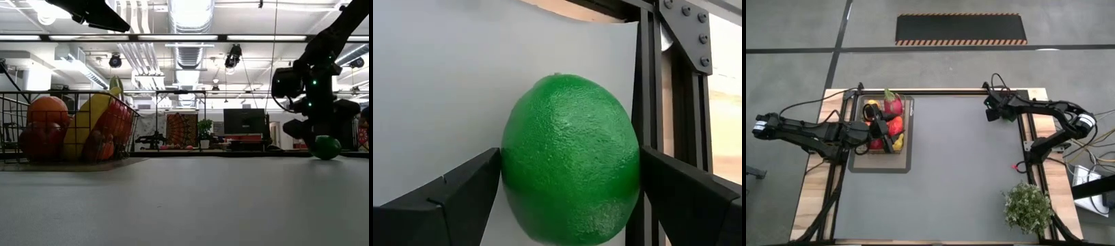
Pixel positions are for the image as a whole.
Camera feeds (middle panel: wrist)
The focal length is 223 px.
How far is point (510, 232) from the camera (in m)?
0.14
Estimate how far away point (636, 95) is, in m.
0.19
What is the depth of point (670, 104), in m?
0.21
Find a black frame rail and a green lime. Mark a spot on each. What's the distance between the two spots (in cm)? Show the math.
Black frame rail: pixel (679, 102), depth ≈ 20.8 cm
Green lime: pixel (568, 160), depth ≈ 8.5 cm
Gap across the image ≈ 11.6 cm
Depth gap = 20.8 − 8.5 = 12.3 cm
Straight-line distance = √(gap across the image² + depth gap²) = √(11.6² + 12.3²) = 16.9 cm
